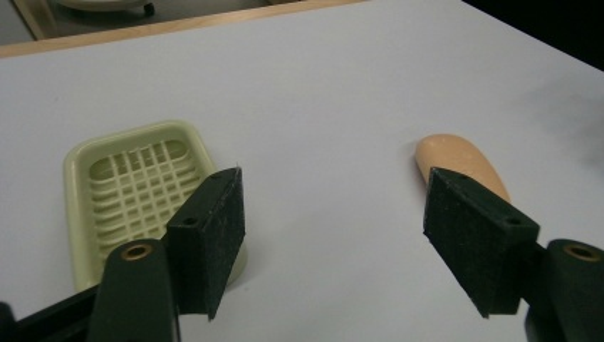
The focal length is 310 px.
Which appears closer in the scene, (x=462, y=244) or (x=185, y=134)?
(x=462, y=244)

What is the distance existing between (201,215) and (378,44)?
0.39 meters

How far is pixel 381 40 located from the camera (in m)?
0.40

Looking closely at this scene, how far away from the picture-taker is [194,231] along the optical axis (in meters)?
0.07

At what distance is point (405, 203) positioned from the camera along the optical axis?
23.5cm

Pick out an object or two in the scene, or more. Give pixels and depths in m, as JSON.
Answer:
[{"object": "soap", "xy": [459, 163], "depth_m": 0.233}, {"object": "dish", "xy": [134, 185], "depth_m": 0.206}]

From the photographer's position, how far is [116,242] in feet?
0.59

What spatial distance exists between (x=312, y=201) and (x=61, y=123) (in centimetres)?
22.2

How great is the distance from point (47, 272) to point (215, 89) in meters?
0.20

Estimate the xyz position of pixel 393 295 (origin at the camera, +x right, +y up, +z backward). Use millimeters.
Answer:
(56, -76, -189)

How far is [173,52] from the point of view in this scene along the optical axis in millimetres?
344

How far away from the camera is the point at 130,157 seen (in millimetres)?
221

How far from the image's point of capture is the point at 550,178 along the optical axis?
26.4 cm

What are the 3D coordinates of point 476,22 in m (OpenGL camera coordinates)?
(0.265, 0.227, -0.466)

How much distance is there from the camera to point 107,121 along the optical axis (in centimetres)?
26.5

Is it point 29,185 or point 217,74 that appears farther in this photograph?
point 217,74

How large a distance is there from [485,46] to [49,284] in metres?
0.52

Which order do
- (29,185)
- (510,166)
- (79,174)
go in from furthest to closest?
(510,166)
(29,185)
(79,174)
